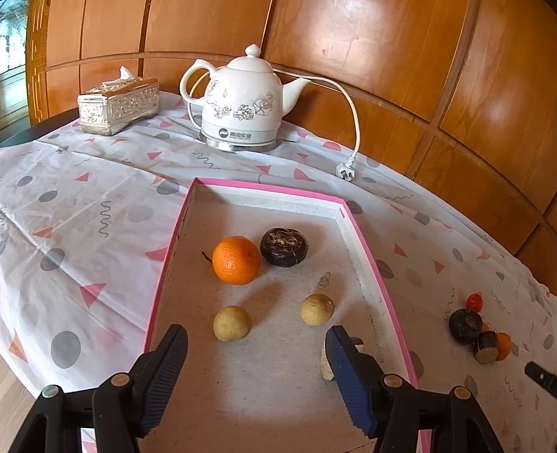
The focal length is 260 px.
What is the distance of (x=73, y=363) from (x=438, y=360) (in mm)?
331

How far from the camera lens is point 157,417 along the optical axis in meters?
0.06

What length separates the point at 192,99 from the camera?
1.399ft

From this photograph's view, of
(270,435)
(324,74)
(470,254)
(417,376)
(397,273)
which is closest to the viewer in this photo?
(270,435)

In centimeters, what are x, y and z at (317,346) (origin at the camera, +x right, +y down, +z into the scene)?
(3.2, 9.3, 18.4)

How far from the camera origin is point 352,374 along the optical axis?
0.245ft

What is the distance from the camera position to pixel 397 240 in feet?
1.14

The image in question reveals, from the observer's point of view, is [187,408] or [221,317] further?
[221,317]

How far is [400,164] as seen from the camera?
19.59 inches

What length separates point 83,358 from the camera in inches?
4.94

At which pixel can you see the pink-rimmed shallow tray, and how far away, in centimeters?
(170,262), 19.2 centimeters

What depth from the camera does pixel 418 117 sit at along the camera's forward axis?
0.44 meters

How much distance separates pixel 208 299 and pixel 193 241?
6.9 cm

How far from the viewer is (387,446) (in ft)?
0.13

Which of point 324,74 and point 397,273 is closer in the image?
point 397,273

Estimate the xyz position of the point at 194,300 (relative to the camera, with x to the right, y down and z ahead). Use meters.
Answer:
(-0.066, 0.058, 0.189)

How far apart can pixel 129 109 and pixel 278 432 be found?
0.59 meters

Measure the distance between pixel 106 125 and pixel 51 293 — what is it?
0.40 meters
